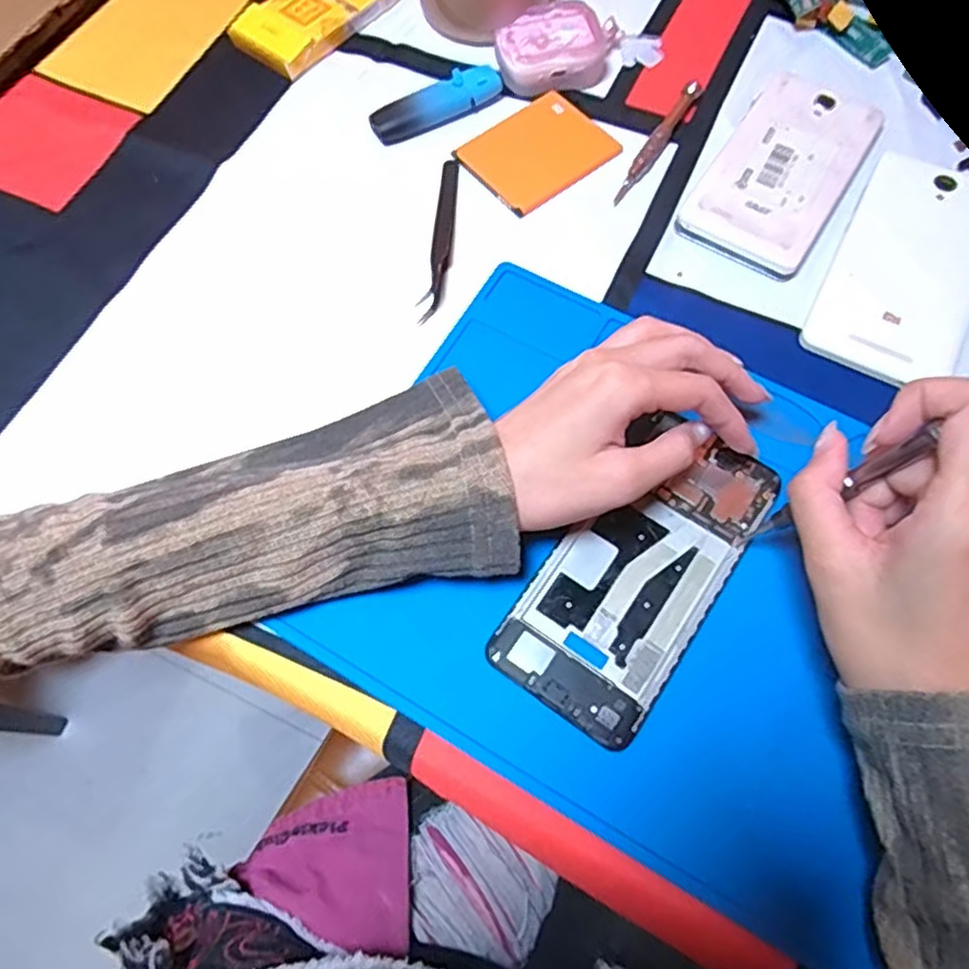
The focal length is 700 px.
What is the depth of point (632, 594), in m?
0.32
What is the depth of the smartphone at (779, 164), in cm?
40.5
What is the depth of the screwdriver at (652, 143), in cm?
42.1
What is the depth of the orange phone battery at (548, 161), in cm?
42.0
